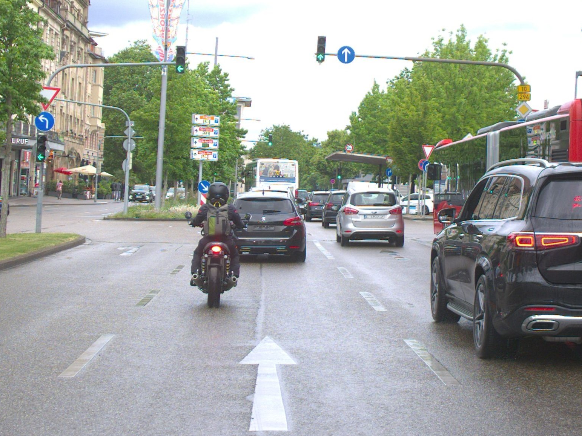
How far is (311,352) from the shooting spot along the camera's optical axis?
12.3 metres

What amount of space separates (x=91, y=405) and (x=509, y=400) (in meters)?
3.10

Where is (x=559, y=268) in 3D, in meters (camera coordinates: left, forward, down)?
(-2.16, 10.46, 0.41)

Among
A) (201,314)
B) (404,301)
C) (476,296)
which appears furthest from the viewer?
(404,301)

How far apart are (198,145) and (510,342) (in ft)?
179

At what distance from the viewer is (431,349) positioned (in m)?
12.7

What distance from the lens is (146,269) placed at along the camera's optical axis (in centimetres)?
2391

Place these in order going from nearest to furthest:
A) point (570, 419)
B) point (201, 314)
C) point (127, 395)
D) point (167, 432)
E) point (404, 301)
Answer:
point (167, 432) → point (570, 419) → point (127, 395) → point (201, 314) → point (404, 301)

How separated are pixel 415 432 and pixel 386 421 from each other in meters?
0.36

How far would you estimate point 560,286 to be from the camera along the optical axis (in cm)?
1042

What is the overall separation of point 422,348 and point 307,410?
152 inches

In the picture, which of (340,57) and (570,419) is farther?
(340,57)

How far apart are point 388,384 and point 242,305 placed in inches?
270

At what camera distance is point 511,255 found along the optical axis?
435 inches

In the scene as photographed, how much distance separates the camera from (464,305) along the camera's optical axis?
46.5 ft

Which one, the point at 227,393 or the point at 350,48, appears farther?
the point at 350,48

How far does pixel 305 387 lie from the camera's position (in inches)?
405

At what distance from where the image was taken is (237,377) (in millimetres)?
10749

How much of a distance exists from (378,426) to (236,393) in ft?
5.39

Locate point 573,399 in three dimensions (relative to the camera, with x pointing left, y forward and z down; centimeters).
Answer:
(-221, 1016, 141)

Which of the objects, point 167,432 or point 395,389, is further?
point 395,389

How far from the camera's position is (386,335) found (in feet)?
45.6

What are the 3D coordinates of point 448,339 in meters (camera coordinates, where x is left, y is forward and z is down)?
(-1.63, 13.41, 1.25)
